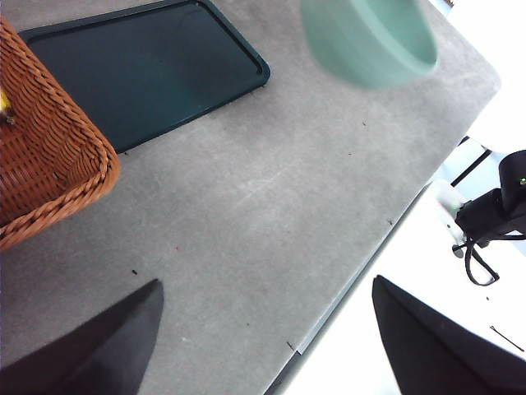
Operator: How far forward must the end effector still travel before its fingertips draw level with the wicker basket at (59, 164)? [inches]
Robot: 8.1 inches.
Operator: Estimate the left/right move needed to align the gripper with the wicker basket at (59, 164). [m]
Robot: Probably 0.180 meters to the left.
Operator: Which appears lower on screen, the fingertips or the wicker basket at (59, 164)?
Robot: In the photo, the fingertips appear lower than the wicker basket at (59, 164).
